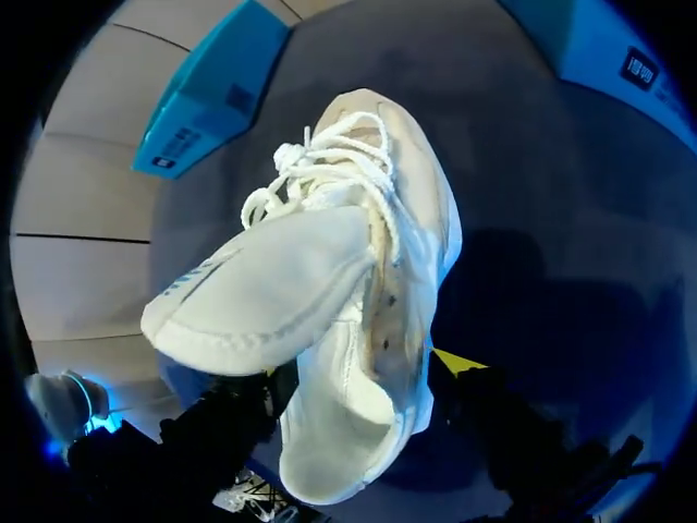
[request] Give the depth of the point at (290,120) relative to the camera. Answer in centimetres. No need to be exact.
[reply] 24 centimetres, roughly.
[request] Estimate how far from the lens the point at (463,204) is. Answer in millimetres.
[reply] 159 millimetres, roughly.
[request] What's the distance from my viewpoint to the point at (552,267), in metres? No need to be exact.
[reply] I'd say 0.13 metres.
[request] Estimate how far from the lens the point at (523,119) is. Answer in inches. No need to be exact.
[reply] The point at (523,119) sits about 5 inches away.
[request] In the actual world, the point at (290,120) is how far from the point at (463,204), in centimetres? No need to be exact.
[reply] Around 23 centimetres, point to point.
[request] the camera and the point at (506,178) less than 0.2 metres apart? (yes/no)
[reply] yes
